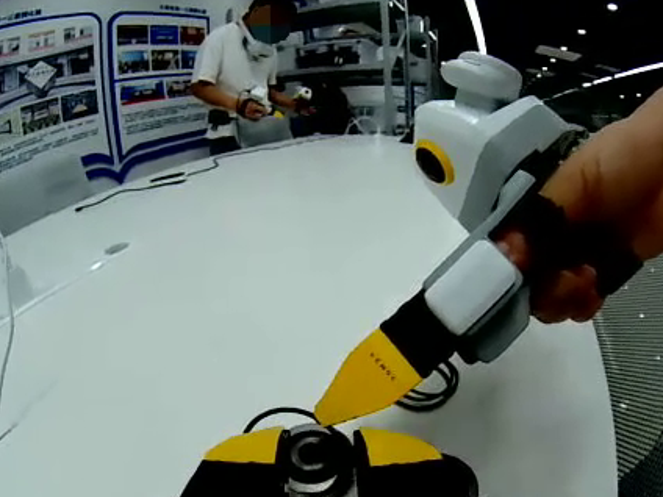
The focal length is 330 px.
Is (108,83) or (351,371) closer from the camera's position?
(351,371)

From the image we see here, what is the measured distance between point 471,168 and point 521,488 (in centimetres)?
16.8

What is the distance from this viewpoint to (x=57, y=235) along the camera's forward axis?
0.53m

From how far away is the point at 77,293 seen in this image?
31.3 cm

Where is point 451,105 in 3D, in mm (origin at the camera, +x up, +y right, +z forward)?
(74, 61, 151)

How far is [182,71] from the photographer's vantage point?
216.7cm

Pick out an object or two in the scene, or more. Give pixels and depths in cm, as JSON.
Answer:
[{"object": "small silver metal wheel", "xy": [310, 464], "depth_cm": 13.0}]

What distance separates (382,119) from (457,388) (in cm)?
253.2

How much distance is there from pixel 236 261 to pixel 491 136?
1.010 feet

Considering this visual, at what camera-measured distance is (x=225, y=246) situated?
41.3cm

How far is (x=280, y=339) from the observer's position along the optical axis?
24.5 centimetres

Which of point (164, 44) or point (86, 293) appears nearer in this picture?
point (86, 293)

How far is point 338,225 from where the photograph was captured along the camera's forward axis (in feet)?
1.51

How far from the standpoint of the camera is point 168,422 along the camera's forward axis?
0.17 m

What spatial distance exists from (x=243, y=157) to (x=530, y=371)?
113.5 cm

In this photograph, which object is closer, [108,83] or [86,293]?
[86,293]

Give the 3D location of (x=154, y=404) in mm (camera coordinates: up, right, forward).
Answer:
(-102, -118, 180)

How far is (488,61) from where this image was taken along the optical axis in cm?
13.4
